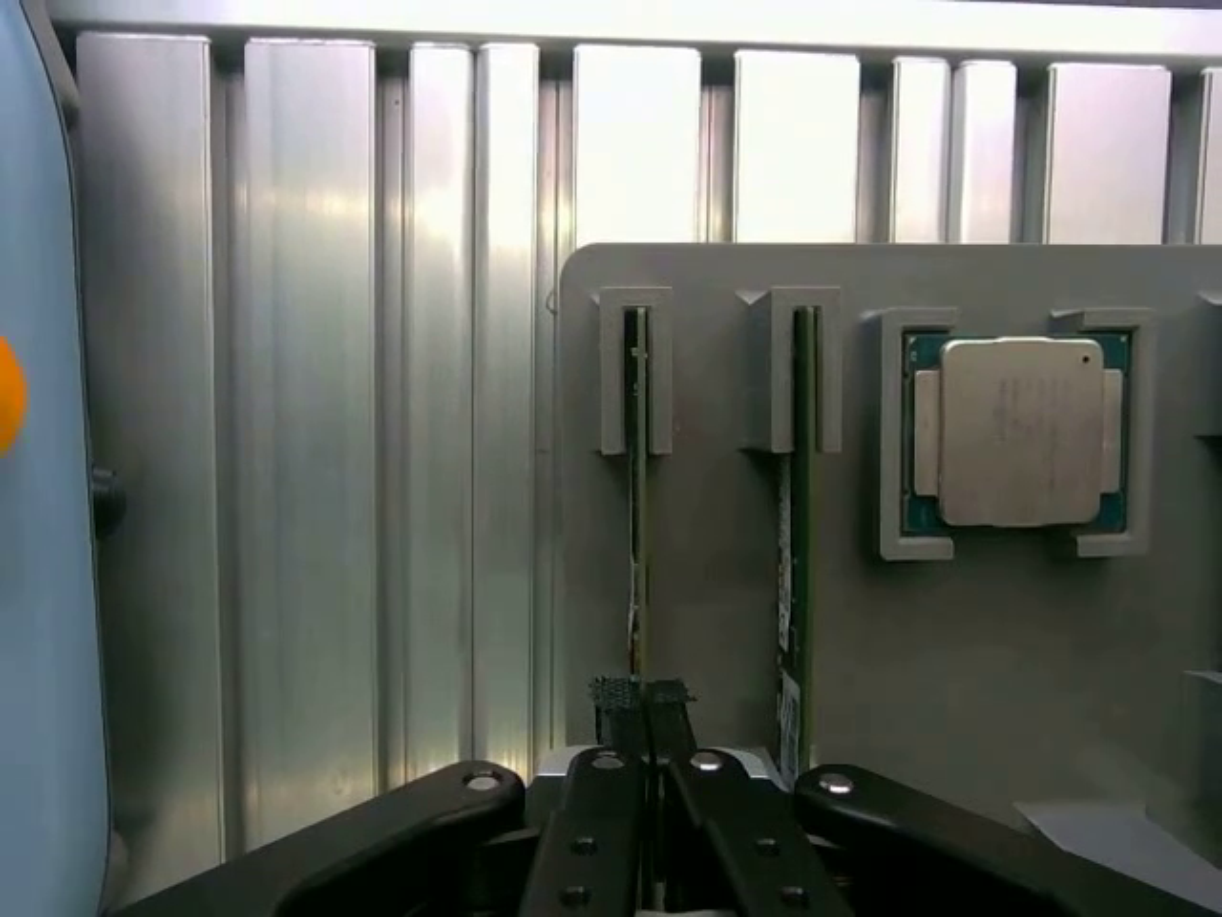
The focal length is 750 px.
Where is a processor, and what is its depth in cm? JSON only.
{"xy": [1016, 430], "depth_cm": 17.0}
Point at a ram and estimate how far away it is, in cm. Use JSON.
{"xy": [638, 497], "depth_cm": 16.7}
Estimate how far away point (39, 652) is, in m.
0.152
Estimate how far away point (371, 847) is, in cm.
8.4
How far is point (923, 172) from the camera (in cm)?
18.8
